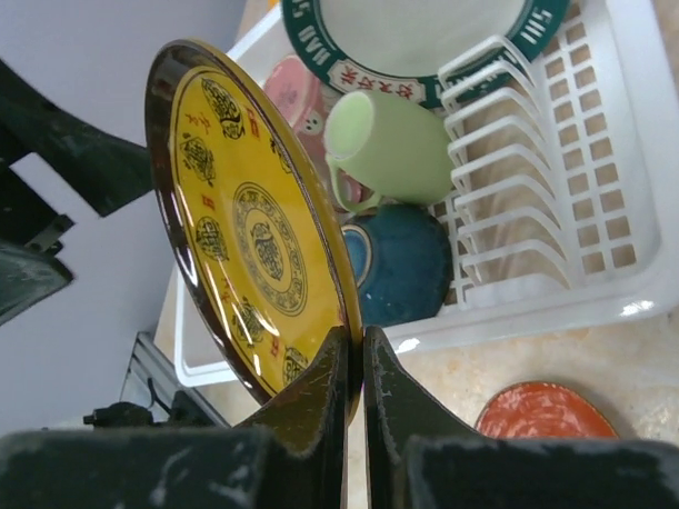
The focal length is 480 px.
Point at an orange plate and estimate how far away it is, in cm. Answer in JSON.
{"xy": [537, 408], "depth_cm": 33.6}
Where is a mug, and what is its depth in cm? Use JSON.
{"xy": [387, 139], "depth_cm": 36.2}
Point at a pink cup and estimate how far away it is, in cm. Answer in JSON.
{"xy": [301, 97], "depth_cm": 39.7}
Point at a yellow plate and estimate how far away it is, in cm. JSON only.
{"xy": [246, 210], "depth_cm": 19.4}
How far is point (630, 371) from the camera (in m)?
0.315
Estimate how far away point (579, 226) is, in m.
0.342
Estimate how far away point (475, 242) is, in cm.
39.8
